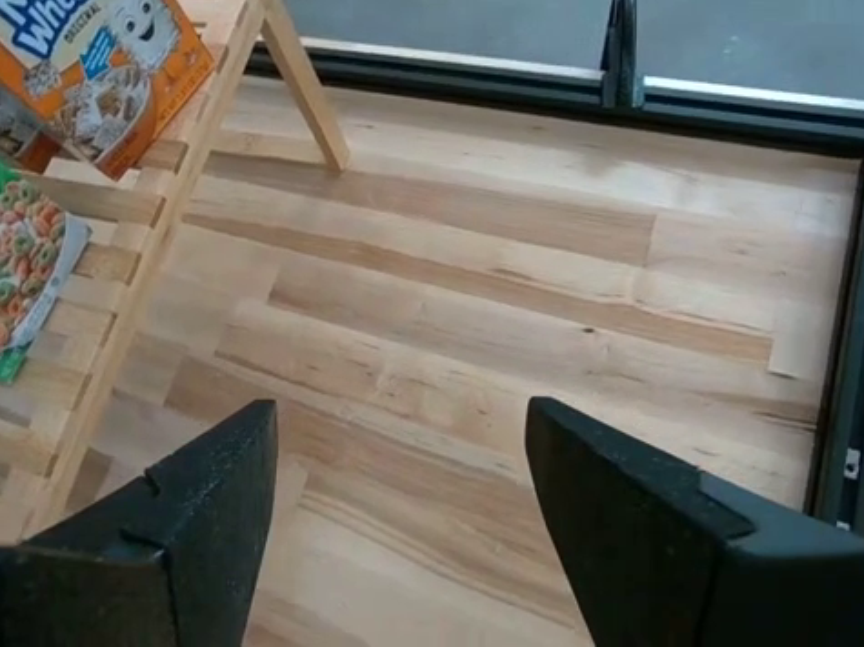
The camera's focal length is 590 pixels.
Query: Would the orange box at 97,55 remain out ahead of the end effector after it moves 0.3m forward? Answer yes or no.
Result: No
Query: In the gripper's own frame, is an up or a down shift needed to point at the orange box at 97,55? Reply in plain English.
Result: To aim directly at the orange box at 97,55, the end effector must shift, in its own frame, up.
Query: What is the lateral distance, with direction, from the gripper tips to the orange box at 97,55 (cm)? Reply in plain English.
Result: The left-right offset of the orange box at 97,55 with respect to the end effector is 11cm to the left.
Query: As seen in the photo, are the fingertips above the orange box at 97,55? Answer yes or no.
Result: No.
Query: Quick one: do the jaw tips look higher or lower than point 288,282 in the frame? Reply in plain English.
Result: In the frame, the jaw tips appear lower than point 288,282.
